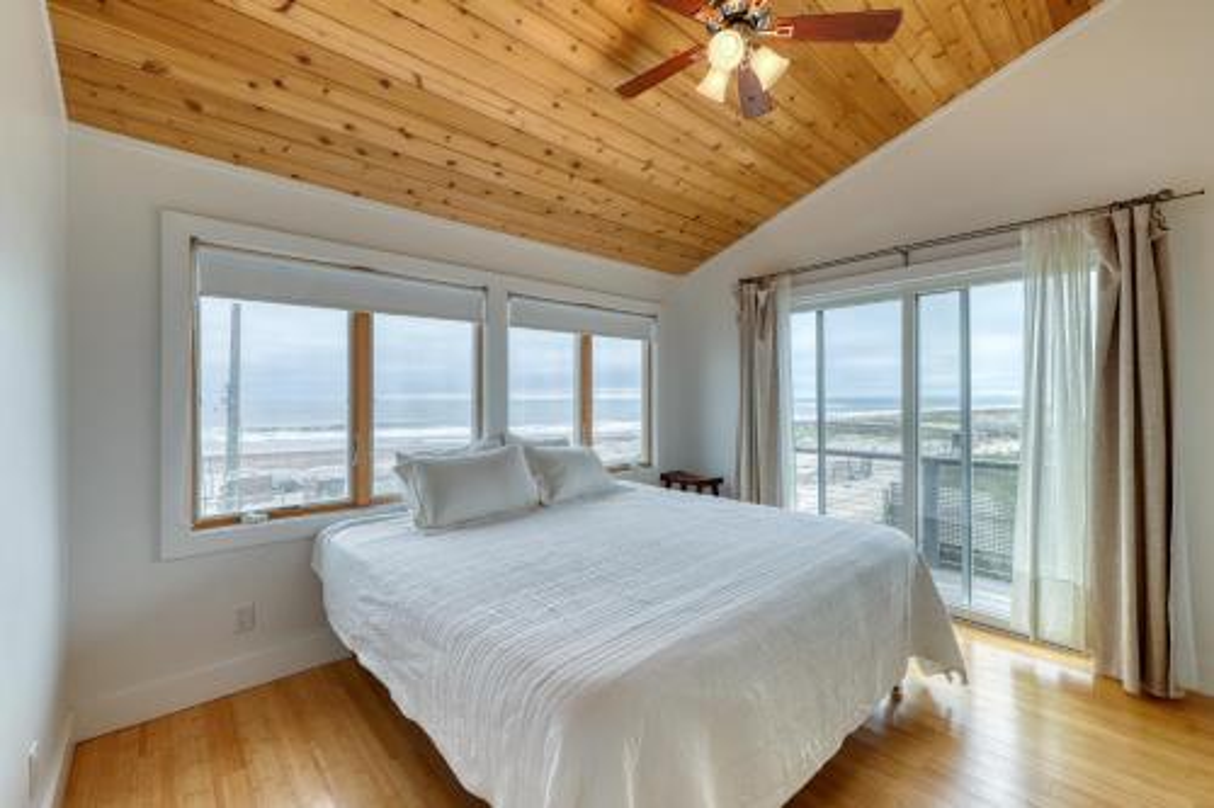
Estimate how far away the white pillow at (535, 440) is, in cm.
312.7
